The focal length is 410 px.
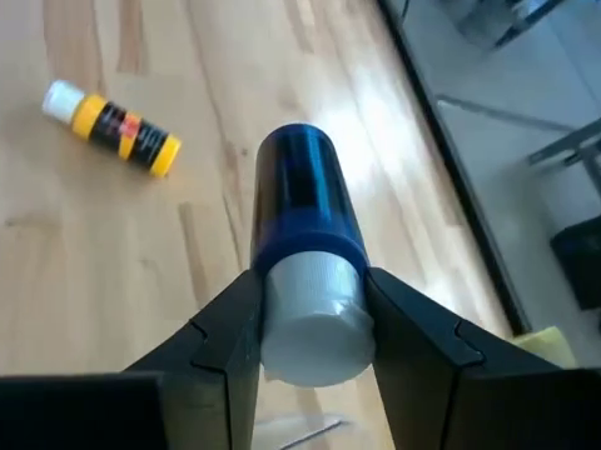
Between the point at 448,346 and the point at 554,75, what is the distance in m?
4.603

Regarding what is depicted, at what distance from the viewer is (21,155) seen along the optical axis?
0.929 feet

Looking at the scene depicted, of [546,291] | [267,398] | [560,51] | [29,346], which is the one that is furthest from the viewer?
[560,51]

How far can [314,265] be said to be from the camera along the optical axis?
0.099 meters

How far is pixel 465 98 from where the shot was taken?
2.739 meters

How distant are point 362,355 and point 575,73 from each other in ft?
16.461

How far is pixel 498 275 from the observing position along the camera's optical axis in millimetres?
546

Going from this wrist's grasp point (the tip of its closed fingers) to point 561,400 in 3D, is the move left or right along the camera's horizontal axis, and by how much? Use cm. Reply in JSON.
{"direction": "right", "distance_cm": 2.2}

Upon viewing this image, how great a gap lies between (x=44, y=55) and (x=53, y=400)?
375 millimetres

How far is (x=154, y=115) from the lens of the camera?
0.358m

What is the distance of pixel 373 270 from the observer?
0.108 metres

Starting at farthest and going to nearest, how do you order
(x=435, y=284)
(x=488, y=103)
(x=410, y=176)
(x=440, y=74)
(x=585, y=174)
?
(x=585, y=174) → (x=488, y=103) → (x=440, y=74) → (x=410, y=176) → (x=435, y=284)

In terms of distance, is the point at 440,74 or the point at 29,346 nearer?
the point at 29,346

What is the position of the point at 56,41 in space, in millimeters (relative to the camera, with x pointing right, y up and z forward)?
(-205, 154, 332)

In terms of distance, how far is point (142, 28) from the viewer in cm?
38.8

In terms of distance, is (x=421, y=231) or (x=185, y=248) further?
(x=421, y=231)

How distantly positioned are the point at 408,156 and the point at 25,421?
1.828 feet

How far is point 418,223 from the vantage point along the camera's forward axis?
512mm

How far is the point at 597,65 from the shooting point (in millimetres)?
3757

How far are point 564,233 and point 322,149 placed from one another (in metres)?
3.079

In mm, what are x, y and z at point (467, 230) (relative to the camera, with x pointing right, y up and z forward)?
(226, -7, 565)

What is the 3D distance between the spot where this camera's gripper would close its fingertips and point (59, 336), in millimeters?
223

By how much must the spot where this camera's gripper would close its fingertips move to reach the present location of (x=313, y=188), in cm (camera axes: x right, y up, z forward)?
(-0.2, 2.9, 1.5)

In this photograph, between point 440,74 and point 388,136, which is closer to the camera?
point 388,136

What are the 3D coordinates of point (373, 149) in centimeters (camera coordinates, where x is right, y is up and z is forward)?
(9.1, 9.5, 51.8)

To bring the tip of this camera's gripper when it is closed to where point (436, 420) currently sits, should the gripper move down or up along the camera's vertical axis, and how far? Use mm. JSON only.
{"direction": "down", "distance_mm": 17}
